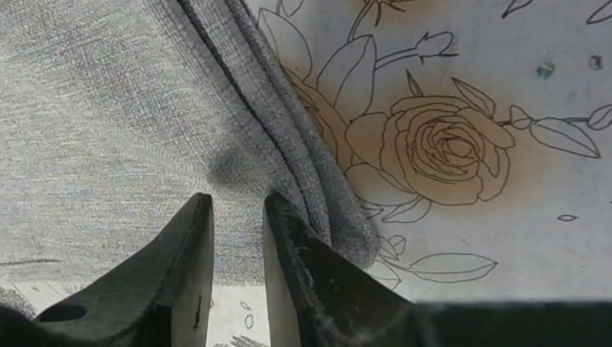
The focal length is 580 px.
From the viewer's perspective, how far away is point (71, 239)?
0.217m

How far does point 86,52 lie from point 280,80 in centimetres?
6.0

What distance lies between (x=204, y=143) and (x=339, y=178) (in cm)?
3.8

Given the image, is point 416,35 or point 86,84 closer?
point 416,35

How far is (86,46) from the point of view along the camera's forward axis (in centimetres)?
15.0

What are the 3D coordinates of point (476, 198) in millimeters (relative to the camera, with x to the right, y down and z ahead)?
(35, 5, 123)

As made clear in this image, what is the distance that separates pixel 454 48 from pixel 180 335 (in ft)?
0.228

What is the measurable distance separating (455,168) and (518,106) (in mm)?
19

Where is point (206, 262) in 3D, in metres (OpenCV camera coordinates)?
(-0.023, 0.020, 0.132)

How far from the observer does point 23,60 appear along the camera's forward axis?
0.548ft

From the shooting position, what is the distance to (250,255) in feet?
0.559

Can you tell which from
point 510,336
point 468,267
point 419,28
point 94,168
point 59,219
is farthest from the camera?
point 59,219

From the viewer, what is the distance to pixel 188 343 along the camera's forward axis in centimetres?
9.9

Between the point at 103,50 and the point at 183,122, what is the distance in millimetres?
29

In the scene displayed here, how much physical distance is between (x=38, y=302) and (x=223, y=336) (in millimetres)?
124

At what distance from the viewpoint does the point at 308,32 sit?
121 millimetres

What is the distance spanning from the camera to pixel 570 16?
0.097 m

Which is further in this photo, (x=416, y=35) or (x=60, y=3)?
(x=60, y=3)

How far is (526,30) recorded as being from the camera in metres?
0.101

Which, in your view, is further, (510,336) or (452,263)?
(452,263)

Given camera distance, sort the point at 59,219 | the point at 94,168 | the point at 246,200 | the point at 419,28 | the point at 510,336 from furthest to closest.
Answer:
1. the point at 59,219
2. the point at 94,168
3. the point at 246,200
4. the point at 419,28
5. the point at 510,336

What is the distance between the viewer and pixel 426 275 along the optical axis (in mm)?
142

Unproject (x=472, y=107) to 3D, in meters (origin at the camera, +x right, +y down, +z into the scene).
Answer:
(0.031, -0.013, 0.113)
